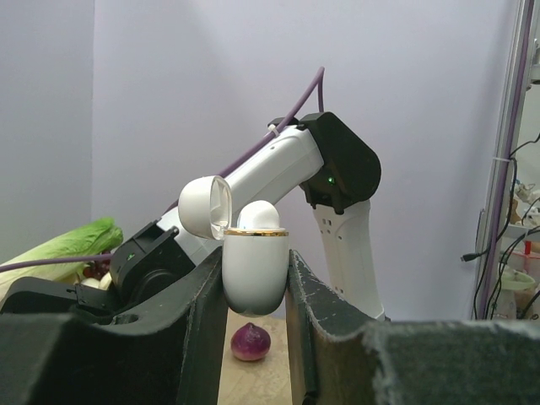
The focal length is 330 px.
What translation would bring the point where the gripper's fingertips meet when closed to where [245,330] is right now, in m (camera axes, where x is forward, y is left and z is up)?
(0.462, 0.047, -0.208)

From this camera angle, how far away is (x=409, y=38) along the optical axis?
712 mm

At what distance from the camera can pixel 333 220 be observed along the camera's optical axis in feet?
1.357

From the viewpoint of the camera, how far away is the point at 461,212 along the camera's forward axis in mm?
722

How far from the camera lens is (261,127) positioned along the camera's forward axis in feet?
2.670

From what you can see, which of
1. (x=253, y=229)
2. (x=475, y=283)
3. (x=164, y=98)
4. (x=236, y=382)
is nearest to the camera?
(x=253, y=229)

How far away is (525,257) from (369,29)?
0.626 meters

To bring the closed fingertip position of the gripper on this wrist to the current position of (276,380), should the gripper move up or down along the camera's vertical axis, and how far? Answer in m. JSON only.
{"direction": "down", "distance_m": 0.278}

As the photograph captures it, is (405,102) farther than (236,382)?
Yes

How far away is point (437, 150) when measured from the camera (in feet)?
2.367

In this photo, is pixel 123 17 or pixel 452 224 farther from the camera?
pixel 123 17

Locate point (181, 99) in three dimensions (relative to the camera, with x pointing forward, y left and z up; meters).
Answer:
(0.859, 0.245, 0.276)

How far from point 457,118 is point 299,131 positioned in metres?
0.523

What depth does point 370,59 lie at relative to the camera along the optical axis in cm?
73.7

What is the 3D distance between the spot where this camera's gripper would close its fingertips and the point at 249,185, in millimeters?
185

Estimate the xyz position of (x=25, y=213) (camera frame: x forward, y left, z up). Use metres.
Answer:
(0.762, 0.585, -0.020)

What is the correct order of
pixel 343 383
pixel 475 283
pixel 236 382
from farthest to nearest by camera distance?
pixel 475 283 > pixel 236 382 > pixel 343 383

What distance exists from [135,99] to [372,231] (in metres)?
0.714

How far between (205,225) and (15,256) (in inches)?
33.26

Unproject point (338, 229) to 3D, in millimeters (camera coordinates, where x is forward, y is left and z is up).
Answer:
(412, -79, -31)

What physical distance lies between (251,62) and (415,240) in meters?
0.578

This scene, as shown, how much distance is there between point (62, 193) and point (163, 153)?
28.1cm

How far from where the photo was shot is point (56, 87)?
2.661ft

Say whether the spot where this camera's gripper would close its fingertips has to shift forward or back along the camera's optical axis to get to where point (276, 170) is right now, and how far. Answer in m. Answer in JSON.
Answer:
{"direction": "forward", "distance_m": 0.192}

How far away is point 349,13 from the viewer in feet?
2.418

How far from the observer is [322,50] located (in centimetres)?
76.1

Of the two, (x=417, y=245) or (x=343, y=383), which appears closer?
(x=343, y=383)
